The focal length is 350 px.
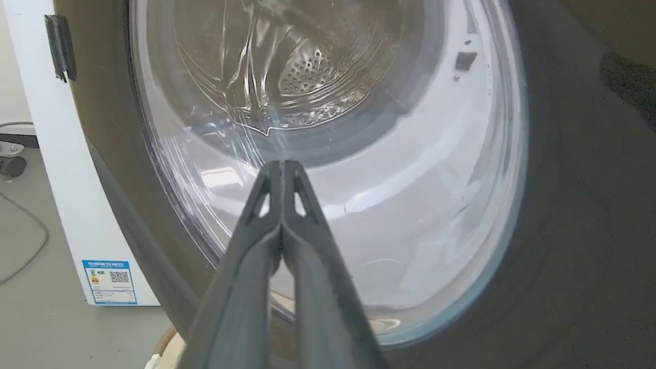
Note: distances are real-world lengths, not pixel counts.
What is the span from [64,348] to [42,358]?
33 millimetres

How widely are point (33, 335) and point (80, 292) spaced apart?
0.308 feet

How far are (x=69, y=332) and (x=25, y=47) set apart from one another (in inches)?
18.62

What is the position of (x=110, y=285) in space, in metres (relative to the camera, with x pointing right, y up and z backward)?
(-0.350, -0.165, -0.533)

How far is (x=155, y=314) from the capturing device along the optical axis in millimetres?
595

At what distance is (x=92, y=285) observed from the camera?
0.528m

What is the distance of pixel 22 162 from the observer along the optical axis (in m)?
0.803

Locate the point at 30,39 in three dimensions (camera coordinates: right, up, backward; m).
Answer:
(-0.302, 0.146, -0.301)

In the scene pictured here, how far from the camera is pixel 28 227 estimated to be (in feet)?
2.258

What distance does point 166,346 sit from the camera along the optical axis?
0.418m

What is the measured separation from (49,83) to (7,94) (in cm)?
72.2

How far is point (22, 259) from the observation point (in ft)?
2.057

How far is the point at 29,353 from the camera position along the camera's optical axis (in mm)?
507

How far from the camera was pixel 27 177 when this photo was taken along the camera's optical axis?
0.805 m

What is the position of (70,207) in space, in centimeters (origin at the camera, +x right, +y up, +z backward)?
(-34.8, -3.3, -43.2)

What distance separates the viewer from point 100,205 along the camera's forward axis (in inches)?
17.27
